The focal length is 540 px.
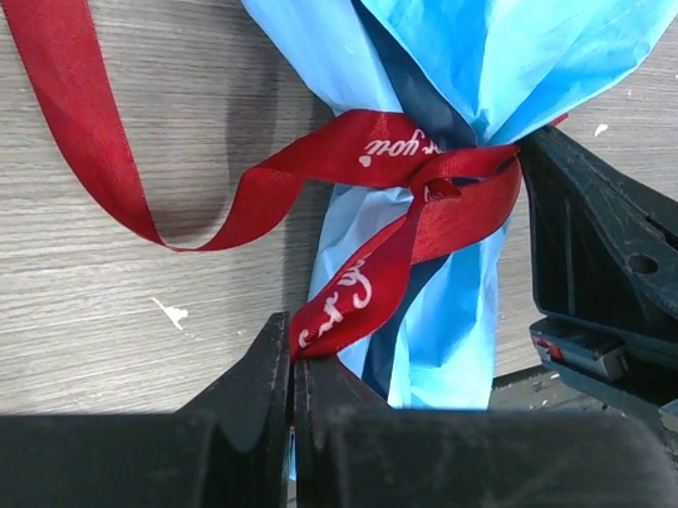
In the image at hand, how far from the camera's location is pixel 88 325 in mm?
226

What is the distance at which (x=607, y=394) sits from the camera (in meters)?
0.200

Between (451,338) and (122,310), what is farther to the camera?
(451,338)

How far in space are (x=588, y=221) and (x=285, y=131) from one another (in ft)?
0.411

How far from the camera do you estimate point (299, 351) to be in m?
0.110

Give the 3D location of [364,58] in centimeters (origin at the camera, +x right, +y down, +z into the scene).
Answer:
(0.8, -5.9, 16.5)

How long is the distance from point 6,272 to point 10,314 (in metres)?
0.019

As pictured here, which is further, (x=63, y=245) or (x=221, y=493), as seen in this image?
(x=63, y=245)

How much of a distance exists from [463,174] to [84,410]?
0.650ft

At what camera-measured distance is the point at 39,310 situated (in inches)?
8.33

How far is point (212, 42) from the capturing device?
0.662 ft

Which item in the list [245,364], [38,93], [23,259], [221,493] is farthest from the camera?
[23,259]

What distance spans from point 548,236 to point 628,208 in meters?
0.038

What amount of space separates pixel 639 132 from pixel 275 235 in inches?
10.45

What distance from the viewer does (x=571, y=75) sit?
0.726ft

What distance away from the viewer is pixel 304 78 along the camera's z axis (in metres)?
0.178

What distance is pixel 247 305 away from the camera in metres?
0.266

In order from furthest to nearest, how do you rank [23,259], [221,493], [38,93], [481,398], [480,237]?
[481,398] > [480,237] > [23,259] > [38,93] > [221,493]

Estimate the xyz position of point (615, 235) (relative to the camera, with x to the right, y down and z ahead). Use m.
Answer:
(0.096, -0.007, 0.195)

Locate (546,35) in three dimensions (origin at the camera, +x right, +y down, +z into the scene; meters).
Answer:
(0.069, -0.073, 0.185)

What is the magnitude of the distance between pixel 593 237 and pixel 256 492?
0.618 ft

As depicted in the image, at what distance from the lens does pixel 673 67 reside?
358mm

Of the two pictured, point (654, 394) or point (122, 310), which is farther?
point (122, 310)
